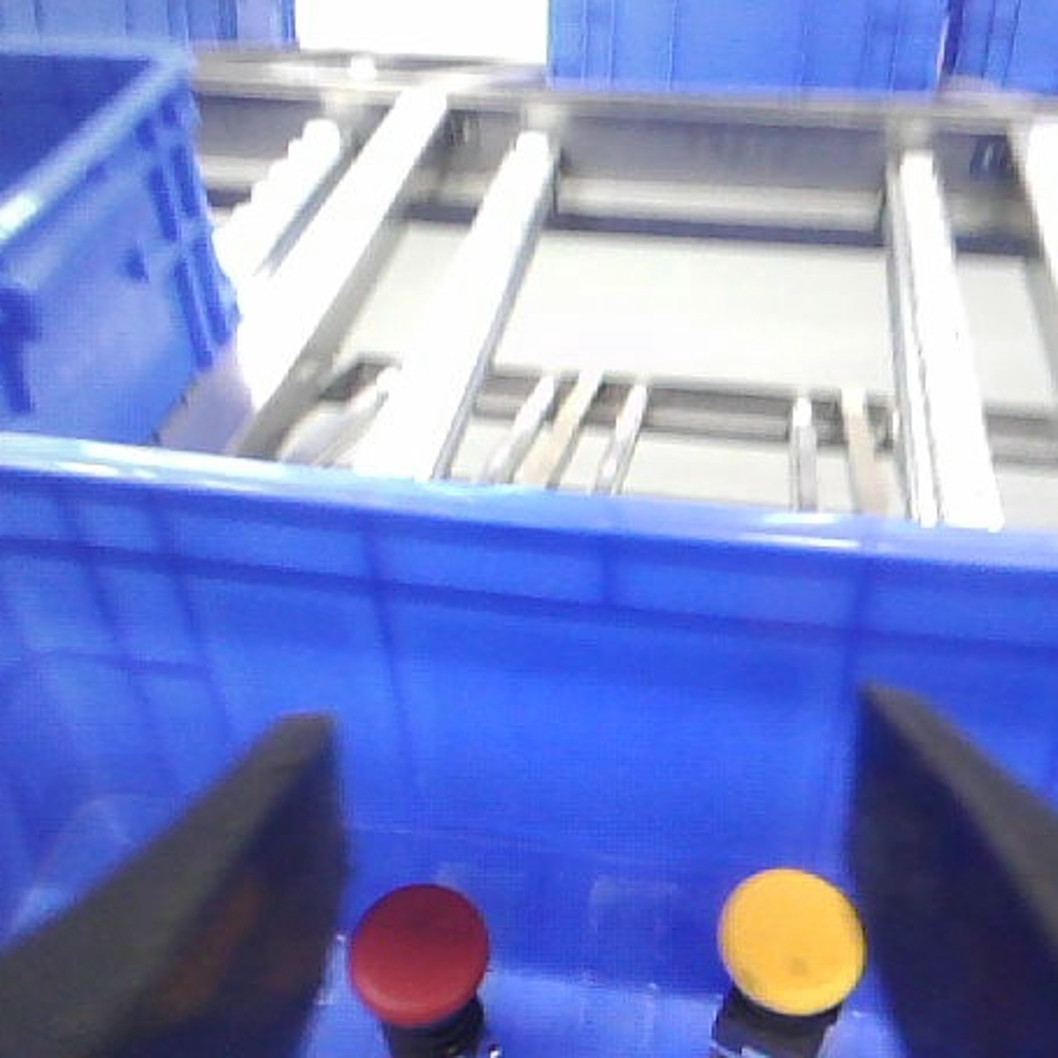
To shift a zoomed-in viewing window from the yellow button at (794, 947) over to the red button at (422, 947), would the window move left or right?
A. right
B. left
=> B
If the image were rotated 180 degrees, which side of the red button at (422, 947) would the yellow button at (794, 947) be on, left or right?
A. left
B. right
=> A
